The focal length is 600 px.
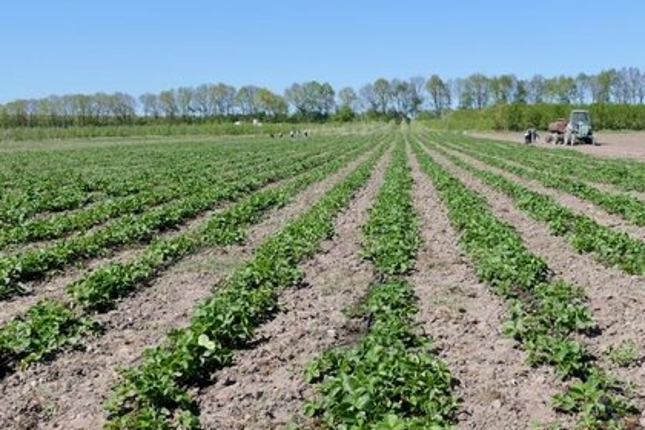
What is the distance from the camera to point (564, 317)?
7277mm

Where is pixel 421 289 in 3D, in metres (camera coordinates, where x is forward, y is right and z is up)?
(9.65, 1.61, -1.19)

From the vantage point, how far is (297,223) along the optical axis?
15.1m

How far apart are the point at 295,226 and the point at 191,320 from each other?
615cm

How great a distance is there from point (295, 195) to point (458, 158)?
19.6 meters

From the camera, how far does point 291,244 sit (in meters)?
12.3

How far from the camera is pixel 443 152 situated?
1862 inches

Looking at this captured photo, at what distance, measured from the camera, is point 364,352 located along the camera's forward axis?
670 cm

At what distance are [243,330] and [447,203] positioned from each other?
12.0 metres

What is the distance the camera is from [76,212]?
18.9 meters

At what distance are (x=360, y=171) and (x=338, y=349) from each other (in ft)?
79.9

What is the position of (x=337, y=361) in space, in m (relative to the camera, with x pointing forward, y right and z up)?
(6.63, 0.18, -1.57)

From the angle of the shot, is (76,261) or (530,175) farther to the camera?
(530,175)

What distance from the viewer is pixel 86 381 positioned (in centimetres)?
680

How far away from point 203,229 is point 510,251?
24.2 feet

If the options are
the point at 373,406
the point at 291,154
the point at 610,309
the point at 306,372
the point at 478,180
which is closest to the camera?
the point at 373,406

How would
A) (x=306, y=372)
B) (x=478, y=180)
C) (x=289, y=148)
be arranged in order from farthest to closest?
(x=289, y=148) > (x=478, y=180) > (x=306, y=372)

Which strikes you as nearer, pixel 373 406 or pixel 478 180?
pixel 373 406

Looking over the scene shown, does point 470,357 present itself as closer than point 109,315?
Yes

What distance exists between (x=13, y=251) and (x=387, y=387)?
10738mm

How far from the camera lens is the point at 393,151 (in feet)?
166

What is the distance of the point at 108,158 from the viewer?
46.5 m

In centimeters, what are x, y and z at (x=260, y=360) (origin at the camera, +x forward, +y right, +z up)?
(711, -68, -165)
